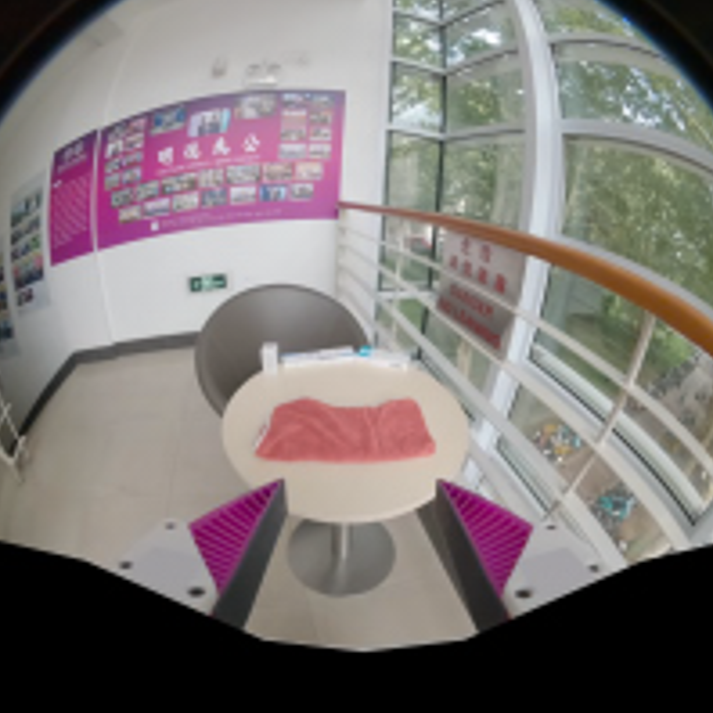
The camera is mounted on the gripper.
Which object lies further away from the lens, the spot at (610, 343) or the pink-red towel near (343, 426)?
The spot at (610, 343).

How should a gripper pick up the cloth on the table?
Pinch a fold and lift gently.

The grey chair near (289, 329): less than 3 metres from camera? Yes or no?
Yes.

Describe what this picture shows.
A gripper faces a round table with a reddish cloth on it, beside a chair, a railing with tall windows, and a wall with a purple photo display.

Estimate depth: the small round white table near (264, 459).
0.61 metres.

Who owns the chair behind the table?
I can't tell from the photo who owns the chair.

